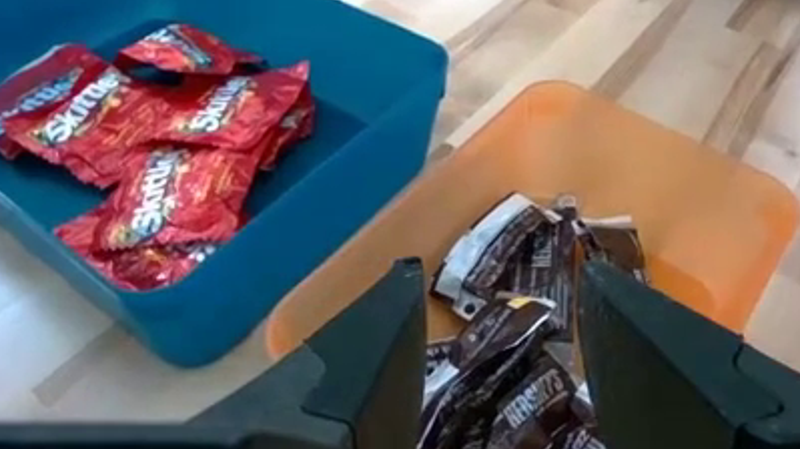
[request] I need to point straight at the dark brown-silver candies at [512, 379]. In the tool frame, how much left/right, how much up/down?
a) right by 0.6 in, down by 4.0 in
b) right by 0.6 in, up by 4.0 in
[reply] a)
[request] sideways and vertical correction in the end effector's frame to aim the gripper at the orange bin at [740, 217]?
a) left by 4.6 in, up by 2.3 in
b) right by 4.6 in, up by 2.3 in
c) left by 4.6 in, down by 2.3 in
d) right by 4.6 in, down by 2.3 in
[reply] d)
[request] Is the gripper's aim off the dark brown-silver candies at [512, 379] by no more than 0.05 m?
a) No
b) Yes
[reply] a)
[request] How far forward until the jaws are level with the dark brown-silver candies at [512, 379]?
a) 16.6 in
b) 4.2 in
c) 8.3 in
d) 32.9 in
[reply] b)
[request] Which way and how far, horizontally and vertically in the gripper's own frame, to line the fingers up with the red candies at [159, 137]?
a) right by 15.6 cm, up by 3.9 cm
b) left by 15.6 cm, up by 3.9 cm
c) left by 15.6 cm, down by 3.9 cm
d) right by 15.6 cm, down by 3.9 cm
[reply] c)
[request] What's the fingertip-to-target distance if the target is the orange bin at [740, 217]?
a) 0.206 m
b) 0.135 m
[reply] a)
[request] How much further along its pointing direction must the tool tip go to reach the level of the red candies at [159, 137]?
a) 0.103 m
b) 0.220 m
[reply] b)
